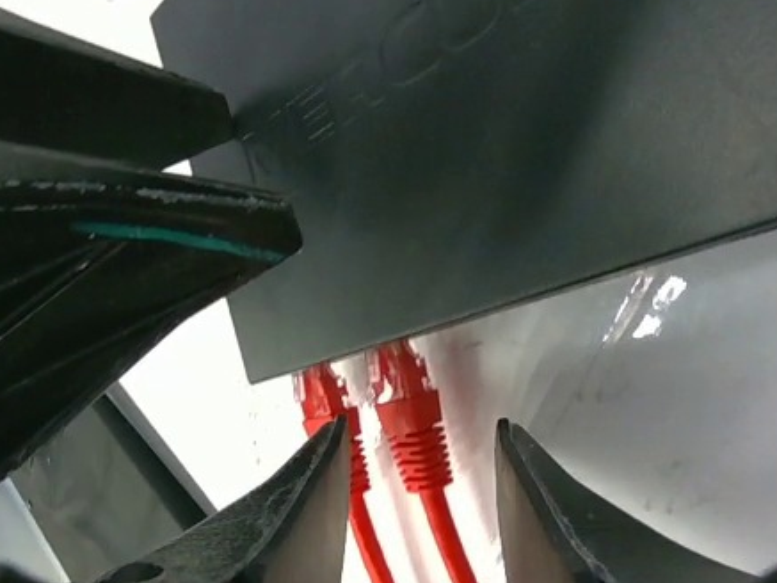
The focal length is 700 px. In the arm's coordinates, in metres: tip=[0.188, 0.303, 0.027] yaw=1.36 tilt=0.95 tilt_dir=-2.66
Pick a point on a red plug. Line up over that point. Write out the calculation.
Red plug: pixel (408, 415)
Going straight down, the gripper lands at: (431, 436)
Error right in the image ≈ -0.005 m
Error up in the image ≈ 0.005 m
Image right, in the arm's axes = (cos(yaw), sin(yaw)) = (cos(1.36), sin(1.36)) = (0.209, 0.978)
Image up, in the arm's axes = (-sin(yaw), cos(yaw)) = (-0.978, 0.209)
Move = error right × image right + error up × image up = -0.005 × (0.209, 0.978) + 0.005 × (-0.978, 0.209) = (-0.006, -0.004) m
Goal = tip + move = (0.188, 0.303) + (-0.006, -0.004) = (0.182, 0.299) m
Distance to move = √((-0.006)² + (-0.004)²) = 0.007 m
Lined up before moving (within 0.02 m)? 0.007 < 0.02, so yes
